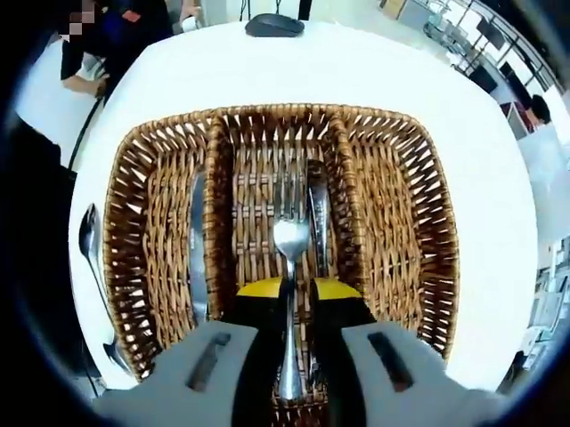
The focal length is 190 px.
Operator: Where along the depth axis is point (272, 89), counting from the camera? Measure in millimeters. Return JSON.
Robot: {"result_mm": 182}
Operator: What's the z-distance of point (169, 139) from the camera? Measure in millimeters. Return JSON.
Robot: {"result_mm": 124}
Operator: Say the depth of point (432, 80). Measure in millimeters. Return JSON.
Robot: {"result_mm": 232}
Operator: Determine whether point (175, 206) is located at a distance greater than 60 millimeters from the camera. Return JSON.
Robot: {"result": true}
Operator: Along the viewing direction, how far away is point (331, 277)? Measure in millimeters. Return JSON.
Robot: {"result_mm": 129}
